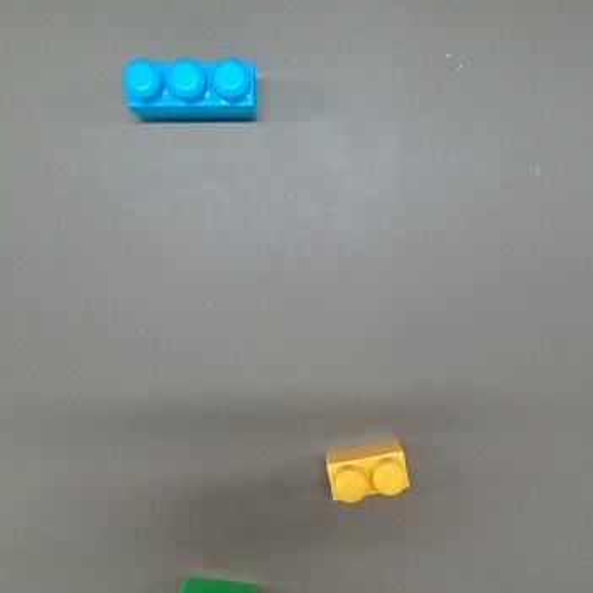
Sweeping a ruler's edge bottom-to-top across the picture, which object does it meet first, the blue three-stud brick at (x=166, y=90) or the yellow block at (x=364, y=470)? The yellow block.
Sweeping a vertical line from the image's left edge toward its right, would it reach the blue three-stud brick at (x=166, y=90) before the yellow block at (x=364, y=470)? Yes.
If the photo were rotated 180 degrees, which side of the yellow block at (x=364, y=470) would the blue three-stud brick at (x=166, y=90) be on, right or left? Right.
